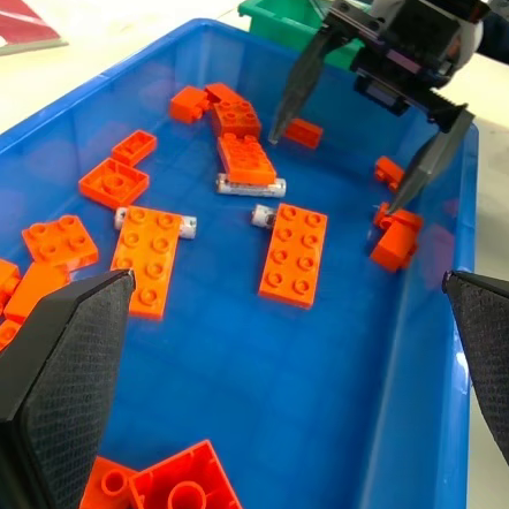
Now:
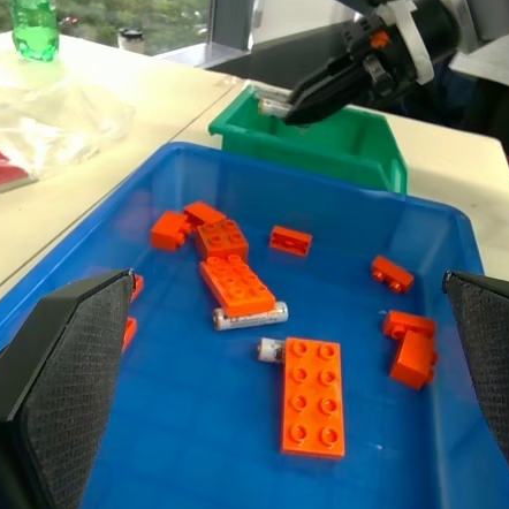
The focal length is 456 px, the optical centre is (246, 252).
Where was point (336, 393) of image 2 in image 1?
[316, 254]
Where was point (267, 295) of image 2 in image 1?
[269, 169]
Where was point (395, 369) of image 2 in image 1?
[376, 250]
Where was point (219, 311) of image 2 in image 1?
[222, 175]
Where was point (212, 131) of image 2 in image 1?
[241, 12]
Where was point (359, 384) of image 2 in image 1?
[340, 258]
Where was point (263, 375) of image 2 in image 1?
[253, 238]
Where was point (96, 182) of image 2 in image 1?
[124, 54]
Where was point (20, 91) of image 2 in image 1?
out of view
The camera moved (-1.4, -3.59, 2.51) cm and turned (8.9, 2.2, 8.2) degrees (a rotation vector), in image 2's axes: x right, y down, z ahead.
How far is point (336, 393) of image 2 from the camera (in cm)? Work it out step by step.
Match in image 1: (316, 254)
Lens distortion: small
Corrected for the turn = (316, 254) rotated by (-8.9, -2.2, -8.2) degrees = (304, 316)
Shift in y = 316 - 393 = -77 px
Pixels from centre = 316 - 252 = 64 px
Depth = (focal length × move down - pixels from centre × move ahead) / shift = (456 × (-3.59) - 64 × 2.51) / (-77) = (-1637.04 - 160.64) / (-77) = -1797.68 / (-77) = 23.3 cm
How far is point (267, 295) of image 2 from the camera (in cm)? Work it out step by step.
Match in image 1: (269, 169)
Lens distortion: small
Corrected for the turn = (269, 169) rotated by (-8.9, -2.2, -8.2) degrees = (244, 239)
Shift in y = 239 - 295 = -56 px
Pixels from centre = 239 - 252 = -13 px
Depth = (focal length × move down - pixels from centre × move ahead) / shift = (456 × (-3.59) - (-13) × 2.51) / (-56) = (-1637.04 - (-32.63)) / (-56) = -1604.41 / (-56) = 28.7 cm
